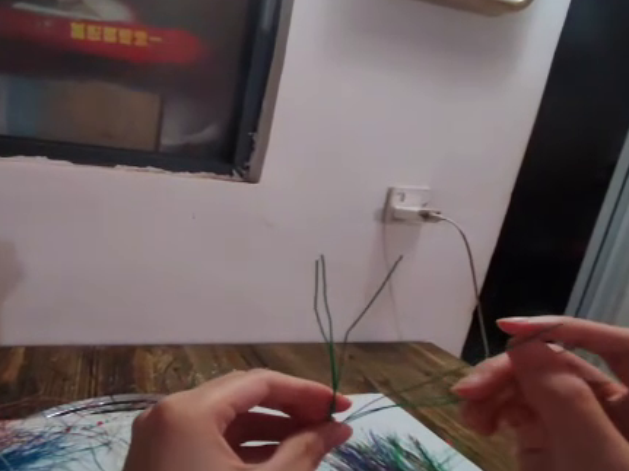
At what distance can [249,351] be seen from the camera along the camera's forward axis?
30.40 inches

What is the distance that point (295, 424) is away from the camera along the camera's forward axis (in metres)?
0.194

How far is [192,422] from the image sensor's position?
0.146 m

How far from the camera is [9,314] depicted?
0.628m

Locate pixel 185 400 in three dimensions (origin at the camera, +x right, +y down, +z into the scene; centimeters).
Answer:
(-4.5, 7.5, 15.3)

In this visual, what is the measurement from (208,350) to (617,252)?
150.2 centimetres

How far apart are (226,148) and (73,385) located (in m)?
0.520

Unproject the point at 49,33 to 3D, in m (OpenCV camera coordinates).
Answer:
(-0.381, -0.384, 0.599)

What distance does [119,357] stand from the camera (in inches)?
26.54

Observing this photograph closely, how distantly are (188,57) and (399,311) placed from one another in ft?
2.341

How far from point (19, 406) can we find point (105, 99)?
564mm

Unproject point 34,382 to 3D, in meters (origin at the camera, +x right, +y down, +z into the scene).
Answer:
(-0.371, 0.258, 0.555)

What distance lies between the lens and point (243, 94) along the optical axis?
73.4 cm

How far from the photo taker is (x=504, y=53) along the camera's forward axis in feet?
2.821

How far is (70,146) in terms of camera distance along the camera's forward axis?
65.0cm

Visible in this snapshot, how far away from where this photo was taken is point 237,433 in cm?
19.2
